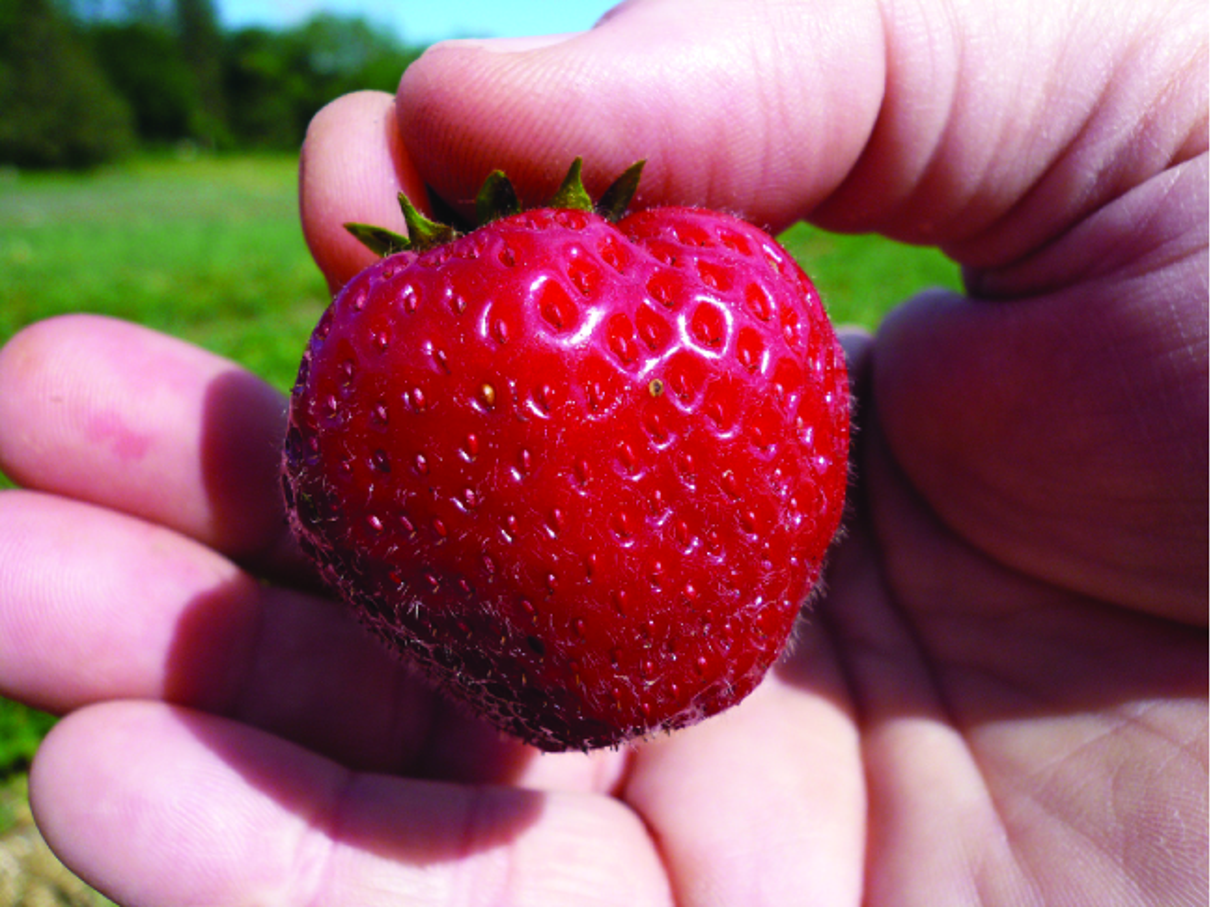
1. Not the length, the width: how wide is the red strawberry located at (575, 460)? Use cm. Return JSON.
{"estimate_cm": 4.3}
